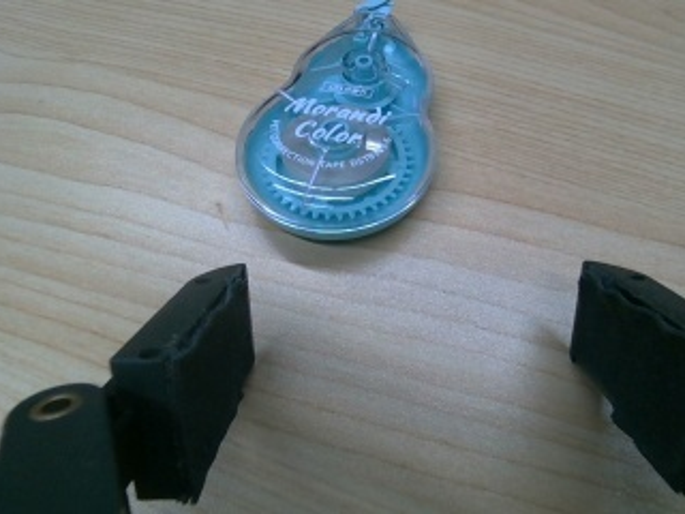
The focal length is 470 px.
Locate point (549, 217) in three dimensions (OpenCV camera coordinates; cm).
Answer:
(5.6, -1.1, 12.2)

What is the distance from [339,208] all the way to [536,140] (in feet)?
0.217

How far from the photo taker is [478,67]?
15.3cm

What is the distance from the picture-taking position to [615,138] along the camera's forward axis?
0.441ft

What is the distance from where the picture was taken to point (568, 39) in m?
0.158

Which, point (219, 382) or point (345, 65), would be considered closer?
point (219, 382)

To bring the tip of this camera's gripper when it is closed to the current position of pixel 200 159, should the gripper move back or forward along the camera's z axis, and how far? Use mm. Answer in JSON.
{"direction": "forward", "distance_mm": 27}

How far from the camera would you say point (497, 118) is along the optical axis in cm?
14.1

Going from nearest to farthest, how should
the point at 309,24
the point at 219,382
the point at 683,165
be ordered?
the point at 219,382, the point at 683,165, the point at 309,24

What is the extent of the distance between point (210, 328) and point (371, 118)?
72mm

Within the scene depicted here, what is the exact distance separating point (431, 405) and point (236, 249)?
2.44 inches

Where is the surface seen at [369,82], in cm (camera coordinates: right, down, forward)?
(0.8, -4.8, 12.8)

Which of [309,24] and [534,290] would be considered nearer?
[534,290]

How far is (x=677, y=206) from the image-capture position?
121mm

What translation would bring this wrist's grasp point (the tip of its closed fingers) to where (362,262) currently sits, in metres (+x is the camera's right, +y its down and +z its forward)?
(-0.011, -0.005, 0.007)

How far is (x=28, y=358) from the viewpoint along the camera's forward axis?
0.365 feet

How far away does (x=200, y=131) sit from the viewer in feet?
0.473

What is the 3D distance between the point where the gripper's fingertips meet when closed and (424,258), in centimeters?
1.0

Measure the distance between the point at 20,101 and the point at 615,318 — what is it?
0.588 feet

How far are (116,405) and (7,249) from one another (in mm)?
89

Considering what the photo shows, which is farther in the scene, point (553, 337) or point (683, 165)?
point (683, 165)

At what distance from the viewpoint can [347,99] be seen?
125 millimetres

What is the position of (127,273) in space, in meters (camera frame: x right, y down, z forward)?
(-0.054, 0.004, 0.121)

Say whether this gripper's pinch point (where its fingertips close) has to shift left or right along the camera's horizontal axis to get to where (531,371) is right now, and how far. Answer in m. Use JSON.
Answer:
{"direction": "right", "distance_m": 0.027}

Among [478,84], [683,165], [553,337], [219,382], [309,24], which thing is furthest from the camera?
[309,24]

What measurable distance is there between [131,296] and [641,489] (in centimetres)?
12.1

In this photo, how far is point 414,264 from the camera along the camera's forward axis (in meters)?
0.117
